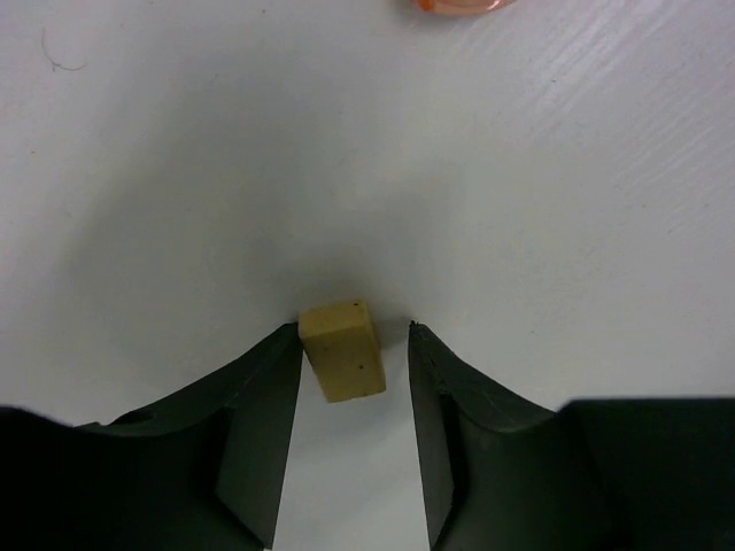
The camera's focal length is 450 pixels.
Seen from the camera, the beige eraser seen at x=341, y=365 lies at a depth of 143 mm.
Relative to the camera, the surface at x=49, y=336 sits at a depth of 143 mm.
The beige eraser seen at x=341, y=365 lies at a distance from the surface at x=586, y=290 of about 85 mm.
How much farther the surface at x=696, y=357 is than the surface at x=625, y=480 from the camera: 142 mm.
The surface at x=541, y=364 lies at a distance from the surface at x=348, y=90 of about 120 mm.
The 3D distance between the surface at x=696, y=357 and the surface at x=49, y=336 comes to 232 mm.
Looking at the surface at x=128, y=203 and the surface at x=586, y=290, the one further back is the surface at x=586, y=290.
The surface at x=348, y=90 has a depth from the camera of 109 mm.
